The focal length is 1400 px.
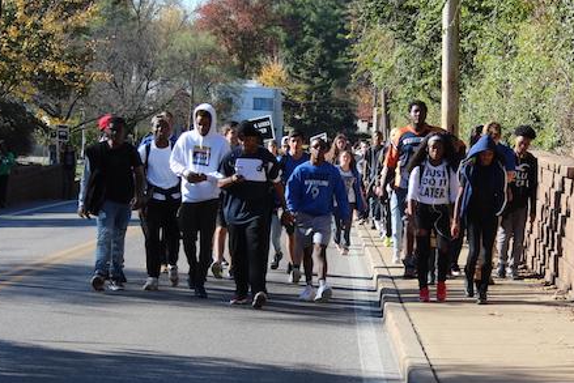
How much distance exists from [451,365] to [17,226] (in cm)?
2059

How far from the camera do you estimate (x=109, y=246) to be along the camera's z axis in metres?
15.8

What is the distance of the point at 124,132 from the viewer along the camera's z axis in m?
15.5

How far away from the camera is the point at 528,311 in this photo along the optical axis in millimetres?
14311

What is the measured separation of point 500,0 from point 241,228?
12.3 meters

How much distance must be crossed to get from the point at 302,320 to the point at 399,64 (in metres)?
25.4

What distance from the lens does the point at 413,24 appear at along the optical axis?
120ft

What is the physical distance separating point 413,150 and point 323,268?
2.16 m

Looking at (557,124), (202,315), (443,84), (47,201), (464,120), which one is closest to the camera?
(202,315)

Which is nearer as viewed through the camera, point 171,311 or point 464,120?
point 171,311

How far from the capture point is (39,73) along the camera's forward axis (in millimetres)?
50998

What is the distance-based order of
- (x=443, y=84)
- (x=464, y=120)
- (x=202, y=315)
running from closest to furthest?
(x=202, y=315), (x=443, y=84), (x=464, y=120)

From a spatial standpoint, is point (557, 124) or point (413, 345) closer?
point (413, 345)

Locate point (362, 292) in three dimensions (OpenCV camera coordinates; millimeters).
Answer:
(955, 1270, 17561)

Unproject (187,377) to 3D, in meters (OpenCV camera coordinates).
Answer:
(-0.73, 1.36, 10.23)

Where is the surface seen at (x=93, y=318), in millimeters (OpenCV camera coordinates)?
(-1843, 1211, 13416)

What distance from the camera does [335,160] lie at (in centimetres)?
2427

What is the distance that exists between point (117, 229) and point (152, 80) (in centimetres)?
5888

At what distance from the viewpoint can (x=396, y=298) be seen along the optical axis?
51.0 feet

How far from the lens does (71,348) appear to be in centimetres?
1141

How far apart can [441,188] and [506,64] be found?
10.5m

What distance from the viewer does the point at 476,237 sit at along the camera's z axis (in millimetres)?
14925
